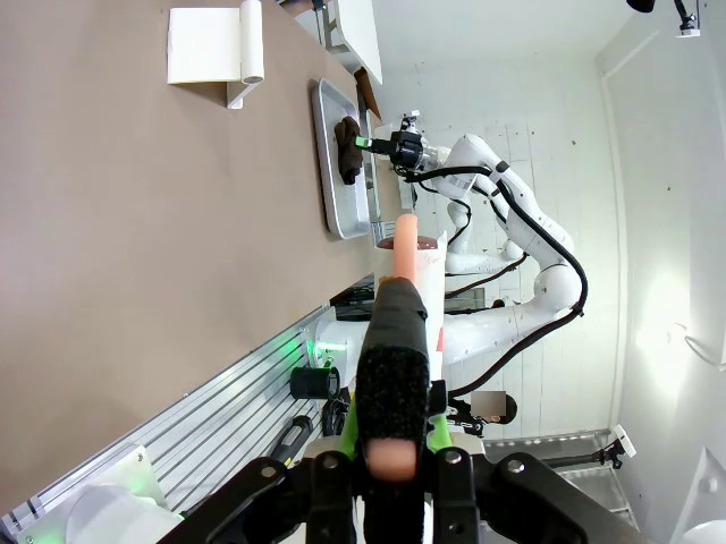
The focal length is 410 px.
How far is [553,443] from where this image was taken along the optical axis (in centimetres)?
411.8

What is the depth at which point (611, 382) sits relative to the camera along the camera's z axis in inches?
151.80

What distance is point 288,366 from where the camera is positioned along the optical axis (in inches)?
37.07

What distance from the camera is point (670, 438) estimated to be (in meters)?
2.460

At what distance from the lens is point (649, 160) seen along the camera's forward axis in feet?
8.810

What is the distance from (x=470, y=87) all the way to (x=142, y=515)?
4.169 metres

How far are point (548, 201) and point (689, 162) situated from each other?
165.5 cm

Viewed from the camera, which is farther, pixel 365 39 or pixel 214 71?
pixel 365 39

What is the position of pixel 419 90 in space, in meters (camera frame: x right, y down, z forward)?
(0.564, -1.901, 3.856)

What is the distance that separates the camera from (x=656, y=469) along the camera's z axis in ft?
8.600

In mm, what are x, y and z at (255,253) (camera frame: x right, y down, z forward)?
(-152, -35, 570)

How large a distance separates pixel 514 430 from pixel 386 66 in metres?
4.247

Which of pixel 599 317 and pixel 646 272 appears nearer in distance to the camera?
pixel 646 272

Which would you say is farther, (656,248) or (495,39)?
(495,39)

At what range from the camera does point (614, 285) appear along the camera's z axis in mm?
3636

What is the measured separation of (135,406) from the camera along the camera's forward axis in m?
0.325

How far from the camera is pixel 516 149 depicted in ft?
12.129

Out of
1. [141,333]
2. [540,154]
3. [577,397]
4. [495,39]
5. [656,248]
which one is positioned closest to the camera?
[141,333]

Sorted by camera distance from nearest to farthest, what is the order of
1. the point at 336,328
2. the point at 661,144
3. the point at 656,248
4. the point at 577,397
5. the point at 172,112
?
the point at 172,112 < the point at 336,328 < the point at 661,144 < the point at 656,248 < the point at 577,397

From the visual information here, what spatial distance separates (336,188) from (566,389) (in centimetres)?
412.0

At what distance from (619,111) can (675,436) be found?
283.5cm

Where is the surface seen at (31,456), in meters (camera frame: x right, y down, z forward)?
(-0.240, 0.129, 0.207)

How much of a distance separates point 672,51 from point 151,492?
3.344 m
